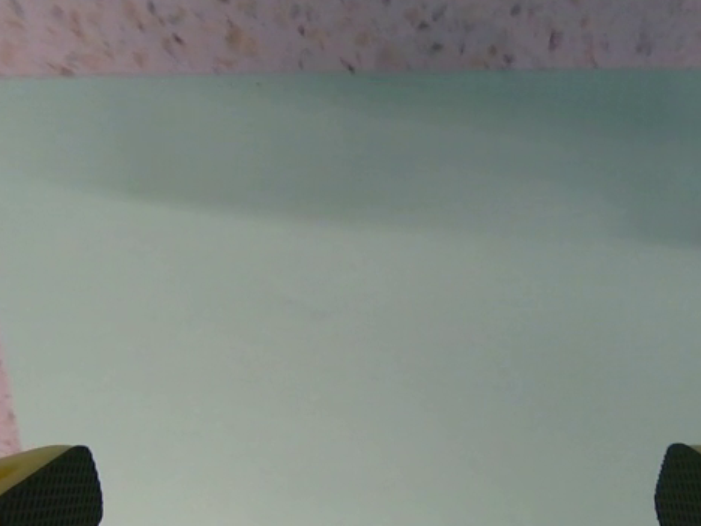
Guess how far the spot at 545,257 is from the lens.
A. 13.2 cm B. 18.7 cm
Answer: A
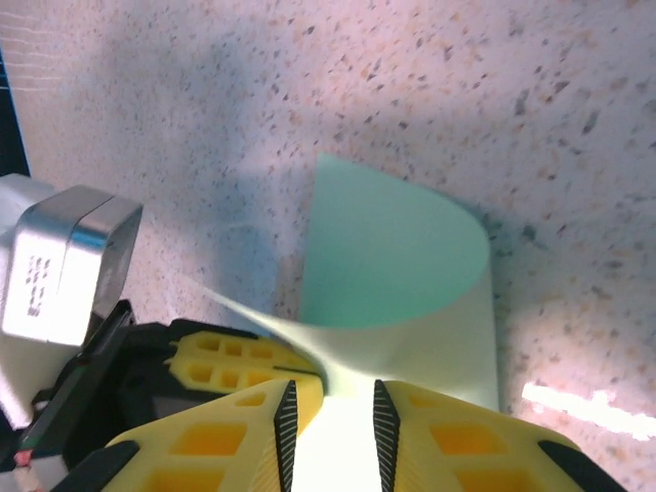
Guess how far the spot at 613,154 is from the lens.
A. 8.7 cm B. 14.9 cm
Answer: A
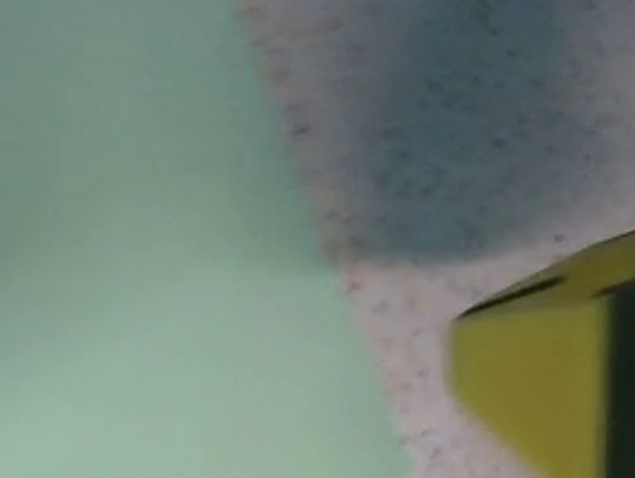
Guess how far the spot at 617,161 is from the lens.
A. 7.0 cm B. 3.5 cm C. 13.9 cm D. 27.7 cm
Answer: D
